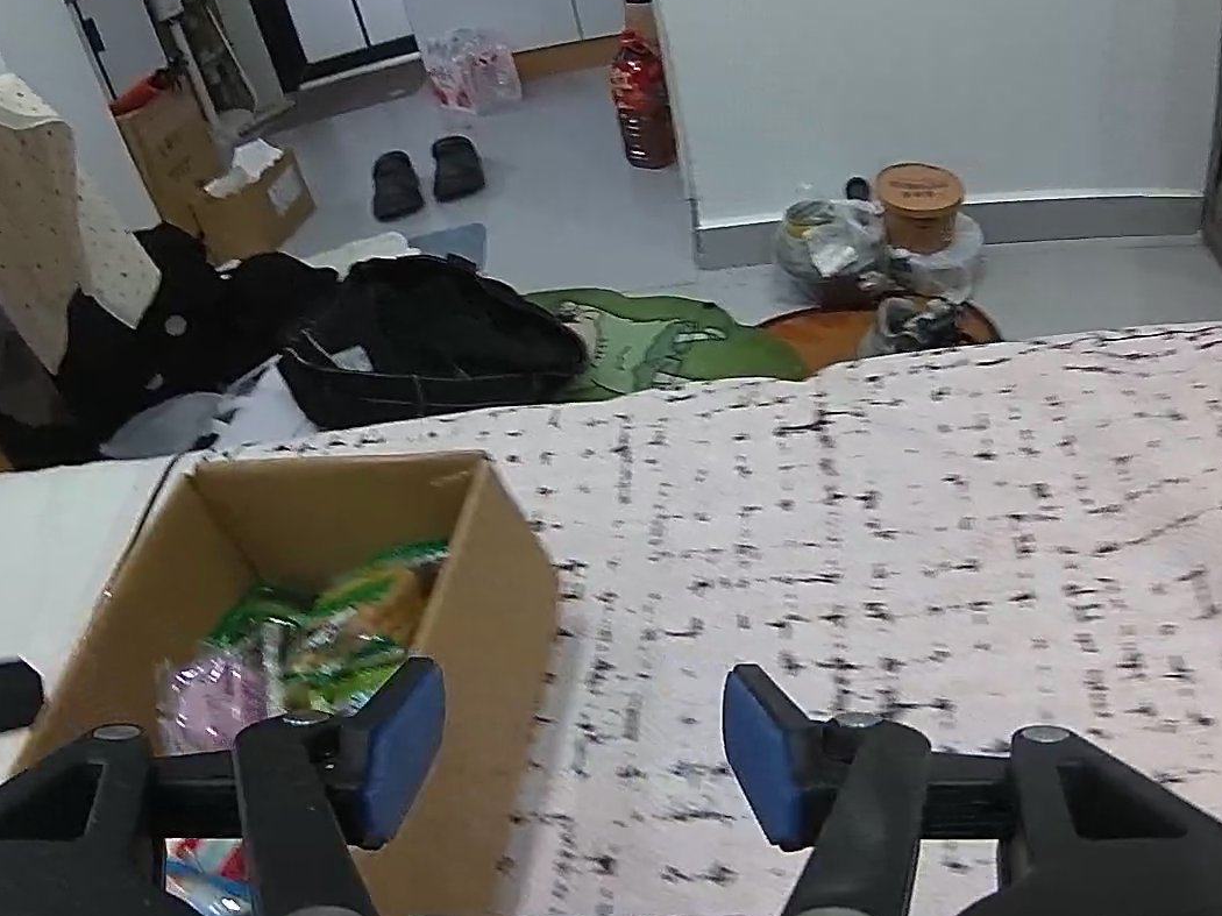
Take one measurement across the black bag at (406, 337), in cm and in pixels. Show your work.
Physical span: about 37.9 cm
Edge pixels: (282, 353), (556, 318)
Span in the image = sqrt((556 - 282)^2 + (353 - 318)^2) = 276 px
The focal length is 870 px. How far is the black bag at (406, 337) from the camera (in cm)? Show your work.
Depth = focal length * physical span / span in the image = 870 * 37.9 / 276 = 119.5 cm
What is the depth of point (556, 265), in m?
1.535
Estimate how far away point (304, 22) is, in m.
2.759
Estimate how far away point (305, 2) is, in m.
2.705
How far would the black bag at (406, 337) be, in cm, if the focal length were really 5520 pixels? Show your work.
Depth = focal length * physical span / span in the image = 5520 * 37.9 / 276 = 758.0 cm
